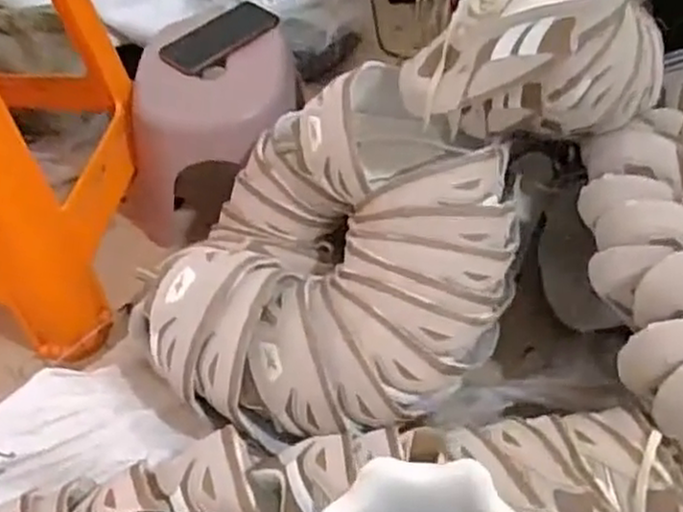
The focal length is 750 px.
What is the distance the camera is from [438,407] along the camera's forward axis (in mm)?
754

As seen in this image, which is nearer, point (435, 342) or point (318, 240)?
point (435, 342)

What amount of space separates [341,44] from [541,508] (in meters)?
0.903

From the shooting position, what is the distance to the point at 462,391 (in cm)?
76.2

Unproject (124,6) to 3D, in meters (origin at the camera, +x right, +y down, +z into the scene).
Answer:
(-0.369, -0.424, 1.274)

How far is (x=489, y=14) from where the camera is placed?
673 millimetres

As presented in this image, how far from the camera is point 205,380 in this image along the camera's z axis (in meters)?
0.661

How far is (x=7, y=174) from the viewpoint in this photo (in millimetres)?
801

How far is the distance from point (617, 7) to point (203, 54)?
554 millimetres

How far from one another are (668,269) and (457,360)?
0.670 feet

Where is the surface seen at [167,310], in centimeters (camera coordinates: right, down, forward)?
(-15.8, 4.9, 67.7)

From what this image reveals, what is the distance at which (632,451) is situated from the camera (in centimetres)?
61.7

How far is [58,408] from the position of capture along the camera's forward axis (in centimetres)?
69.8

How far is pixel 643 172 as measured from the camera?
28.85 inches

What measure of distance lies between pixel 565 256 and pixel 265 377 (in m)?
0.473

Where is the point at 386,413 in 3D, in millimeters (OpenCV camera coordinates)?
(40, 143, 677)

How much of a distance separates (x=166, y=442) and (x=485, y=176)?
1.290 feet

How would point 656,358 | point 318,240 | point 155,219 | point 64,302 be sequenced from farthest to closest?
1. point 155,219
2. point 64,302
3. point 318,240
4. point 656,358

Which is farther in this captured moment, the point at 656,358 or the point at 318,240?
the point at 318,240

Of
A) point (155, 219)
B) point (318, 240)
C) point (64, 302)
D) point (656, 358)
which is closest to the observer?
point (656, 358)

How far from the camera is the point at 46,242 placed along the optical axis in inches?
34.04

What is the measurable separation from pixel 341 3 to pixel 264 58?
0.357 meters
